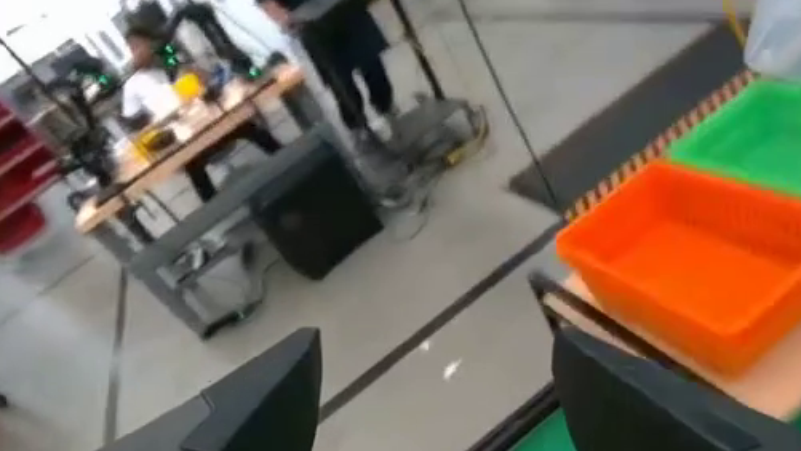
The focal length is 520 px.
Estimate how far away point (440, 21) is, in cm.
444.7
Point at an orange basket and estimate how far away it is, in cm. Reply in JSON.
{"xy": [707, 258], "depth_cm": 39.7}
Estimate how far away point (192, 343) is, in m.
2.673
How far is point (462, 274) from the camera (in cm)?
208.0
